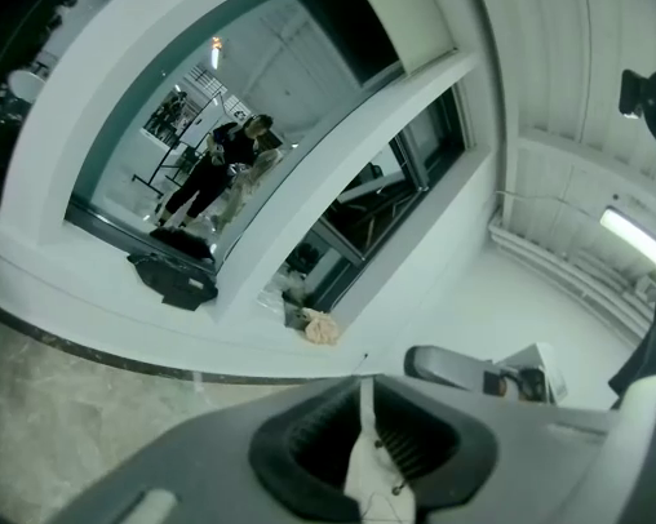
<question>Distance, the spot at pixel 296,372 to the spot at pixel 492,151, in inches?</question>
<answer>Approximately 92.5 inches.</answer>
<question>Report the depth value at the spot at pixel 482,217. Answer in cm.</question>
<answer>Approximately 169.7 centimeters.</answer>
